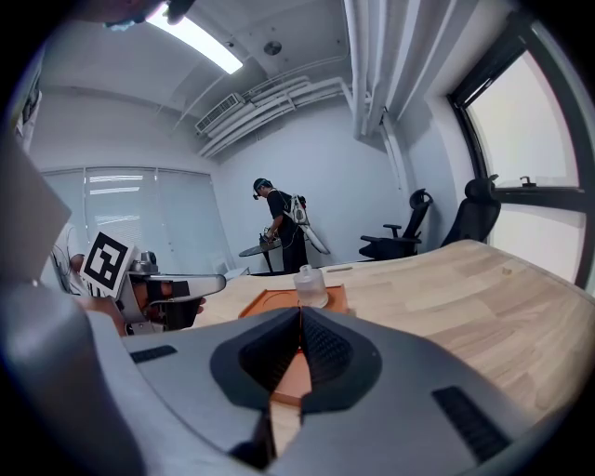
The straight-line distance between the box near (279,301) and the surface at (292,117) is 2.72 m.
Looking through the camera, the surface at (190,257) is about 1.88 m away.
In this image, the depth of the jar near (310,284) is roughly 0.28 m.
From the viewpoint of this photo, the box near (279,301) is 0.36 m away.
